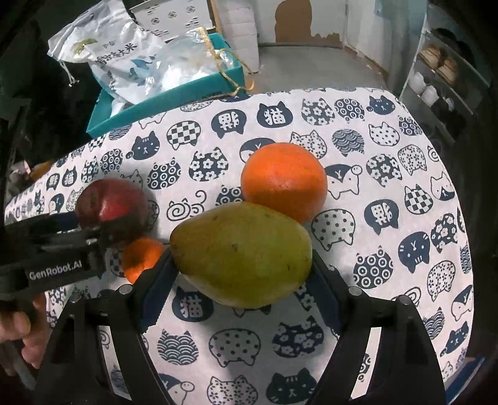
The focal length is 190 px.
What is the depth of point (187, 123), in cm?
20.3
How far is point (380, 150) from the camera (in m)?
0.165
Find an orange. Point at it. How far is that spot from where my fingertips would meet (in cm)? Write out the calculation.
Where the fingertips would meet: pixel (242, 254), depth ≈ 12.9 cm
Orange: pixel (282, 178), depth ≈ 12.2 cm
Ahead = object depth - fingertip depth = 12.2 - 12.9 = -0.7 cm
Right of the fingertips ≈ 2.6 cm
Down from the fingertips ≈ -5.2 cm
Straight-line distance = sqrt(ahead^2 + right^2 + down^2) = sqrt((-0.7)^2 + 2.6^2 + (-5.2)^2) = 5.9 cm
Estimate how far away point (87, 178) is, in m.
0.207
